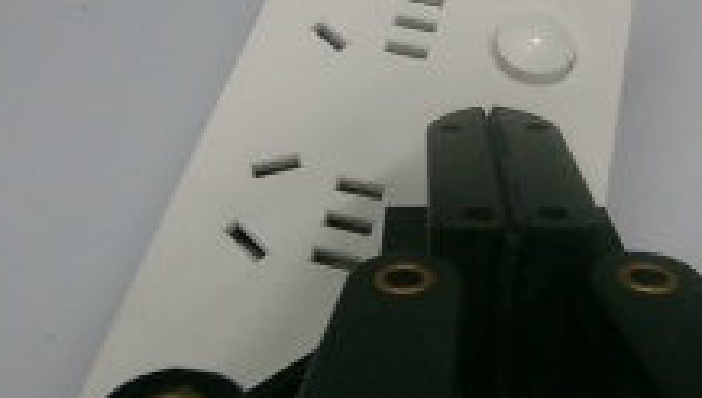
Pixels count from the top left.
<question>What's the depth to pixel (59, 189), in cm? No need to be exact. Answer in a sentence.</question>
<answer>Pixel (59, 189) is at a depth of 16 centimetres.</answer>
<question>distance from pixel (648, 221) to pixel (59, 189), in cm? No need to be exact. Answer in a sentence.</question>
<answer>As the crow flies, pixel (648, 221) to pixel (59, 189) is 13 centimetres.</answer>
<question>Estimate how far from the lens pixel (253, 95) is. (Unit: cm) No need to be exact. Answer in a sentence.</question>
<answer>The camera sees pixel (253, 95) at a depth of 13 centimetres.</answer>
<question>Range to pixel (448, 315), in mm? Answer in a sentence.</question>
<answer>From the lens, pixel (448, 315) is about 70 millimetres away.</answer>
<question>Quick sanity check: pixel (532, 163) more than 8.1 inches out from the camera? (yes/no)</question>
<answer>No.</answer>
